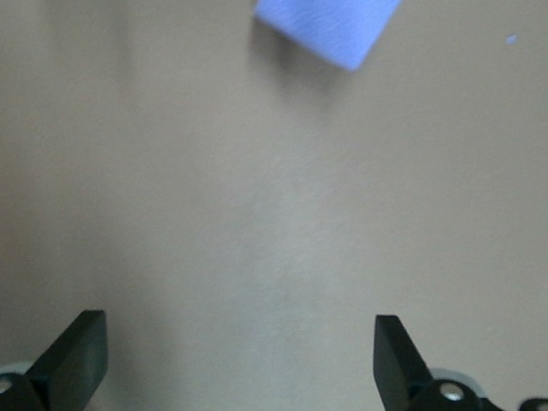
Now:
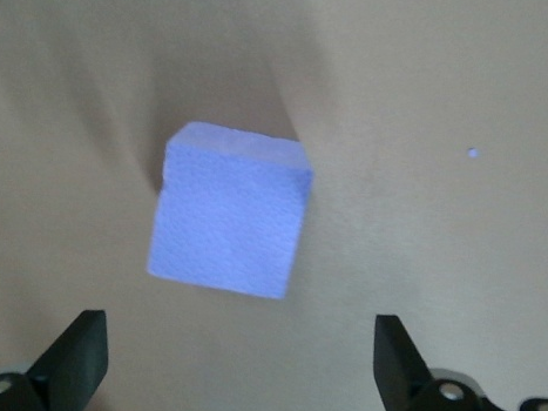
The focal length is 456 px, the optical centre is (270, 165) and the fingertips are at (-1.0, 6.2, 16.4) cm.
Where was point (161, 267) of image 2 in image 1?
[272, 5]
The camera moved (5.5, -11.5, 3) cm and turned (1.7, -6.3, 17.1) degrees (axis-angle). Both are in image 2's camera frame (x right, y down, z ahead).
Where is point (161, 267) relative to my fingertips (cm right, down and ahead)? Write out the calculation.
Match in image 1: (272, 5)
Lens distortion: small
With the camera's turn undone = (272, 5) rotated by (-1.7, 6.3, -17.1) degrees = (276, 19)
Parallax in y = 19 - 267 = -248 px
Pixels from centre = 19 - 165 = -146 px
Depth = (focal length * move down - pixels from centre * move ahead) / parallax = (456 * (-11.5) - (-146) * 3) / (-248) = (-5244 - (-438)) / (-248) = -4806 / (-248) = 19.4 cm
Right of the camera = (x - centre x) * depth / focal length = (161 - 270) * 19.4 / 456 = -4.6 cm
Down from the camera = (y - centre y) * depth / focal length = (267 - 165) * 19.4 / 456 = 4.3 cm
Offset = (right, down, depth) - fingertips = (-4.6, 4.3, 19.4) - (-1.0, 6.2, 16.4) = (-3.6, -1.9, 3.0) cm
Between the fingers? no
